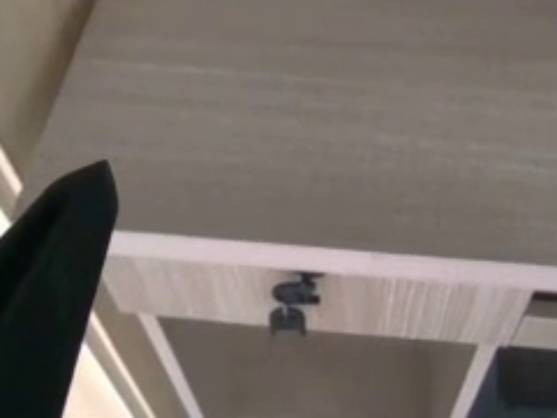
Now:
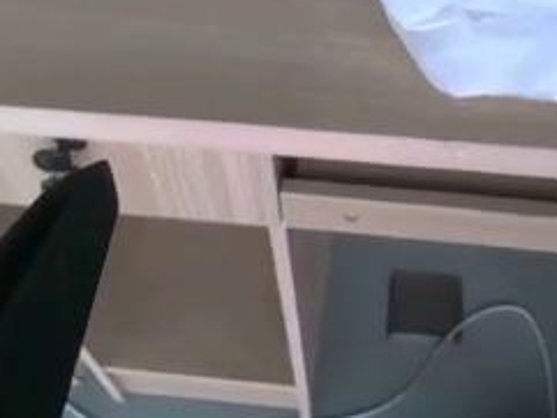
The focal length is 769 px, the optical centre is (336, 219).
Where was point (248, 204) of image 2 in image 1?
[482, 327]
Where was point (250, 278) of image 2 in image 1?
[366, 348]
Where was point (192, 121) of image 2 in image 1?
[483, 264]
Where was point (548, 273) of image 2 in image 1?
out of view
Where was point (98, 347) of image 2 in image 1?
out of view
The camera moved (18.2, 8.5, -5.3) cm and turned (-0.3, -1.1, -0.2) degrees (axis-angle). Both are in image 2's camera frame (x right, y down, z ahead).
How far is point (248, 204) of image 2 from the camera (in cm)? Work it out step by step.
In image 1: (482, 327)
Lens distortion: small
Without the rotation = (482, 327) rotated by (0.3, 1.1, 0.2) degrees = (497, 324)
Shift in x = 497 - 248 = 249 px
Pixels from centre = 497 - 336 = 161 px
Depth = (focal length · move right - pixels from centre · move ahead) / shift = (769 · 18.2 - 161 · (-5.3)) / 249 = (13995.8 - (-853.3)) / 249 = 14849.1 / 249 = 59.6 cm
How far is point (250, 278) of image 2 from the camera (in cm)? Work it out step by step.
In image 1: (366, 348)
Lens distortion: small
Without the rotation = (366, 348) rotated by (0.3, 1.1, 0.2) degrees = (380, 344)
Shift in x = 380 - 250 = 130 px
Pixels from centre = 380 - 336 = 44 px
Depth = (focal length · move right - pixels from centre · move ahead) / shift = (769 · 18.2 - 44 · (-5.3)) / 130 = (13995.8 - (-233.2)) / 130 = 14229 / 130 = 109.5 cm
